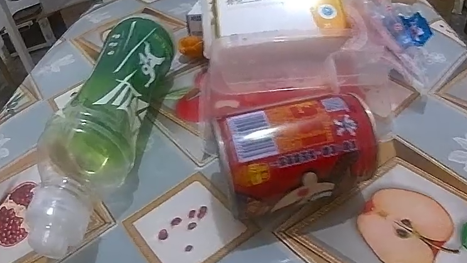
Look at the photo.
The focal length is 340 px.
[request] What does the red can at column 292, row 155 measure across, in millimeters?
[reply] 57
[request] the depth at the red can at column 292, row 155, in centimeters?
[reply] 17.9
